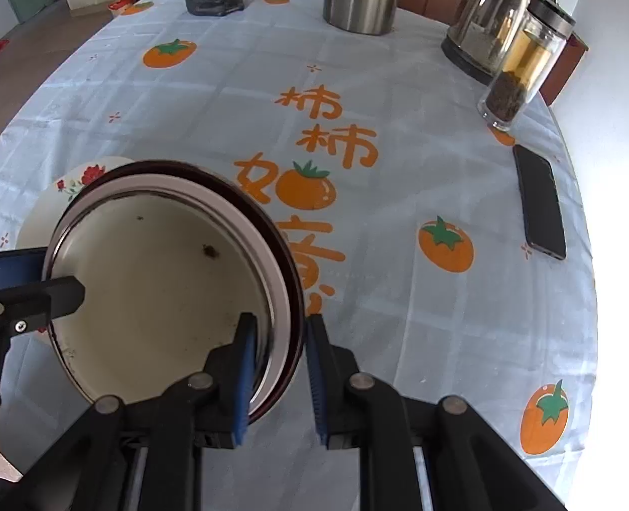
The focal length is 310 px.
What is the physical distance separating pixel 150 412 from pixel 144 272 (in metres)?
0.086

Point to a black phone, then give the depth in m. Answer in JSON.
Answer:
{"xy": [540, 203], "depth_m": 0.315}

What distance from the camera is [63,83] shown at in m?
0.339

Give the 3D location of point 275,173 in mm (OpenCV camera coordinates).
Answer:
(-37, -79, 291)

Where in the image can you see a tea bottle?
[523,68]

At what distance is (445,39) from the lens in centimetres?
44.0

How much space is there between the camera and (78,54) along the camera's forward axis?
37.6 centimetres

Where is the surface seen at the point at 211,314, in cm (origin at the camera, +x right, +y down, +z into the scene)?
(-5.0, 2.9, 14.2)

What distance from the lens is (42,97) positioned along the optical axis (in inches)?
12.83

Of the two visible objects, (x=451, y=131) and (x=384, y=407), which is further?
(x=451, y=131)

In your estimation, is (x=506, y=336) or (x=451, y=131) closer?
(x=506, y=336)

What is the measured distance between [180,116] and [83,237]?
26.5 centimetres

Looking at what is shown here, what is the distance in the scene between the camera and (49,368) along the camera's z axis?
0.631 feet

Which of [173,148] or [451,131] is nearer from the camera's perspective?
[173,148]

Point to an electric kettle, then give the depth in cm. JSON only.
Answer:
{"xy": [487, 22], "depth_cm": 33.7}

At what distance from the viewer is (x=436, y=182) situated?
0.309 metres

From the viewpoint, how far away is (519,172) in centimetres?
33.2

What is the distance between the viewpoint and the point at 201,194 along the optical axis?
10.6cm

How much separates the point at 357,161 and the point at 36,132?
470 mm

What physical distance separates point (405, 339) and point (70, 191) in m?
0.339
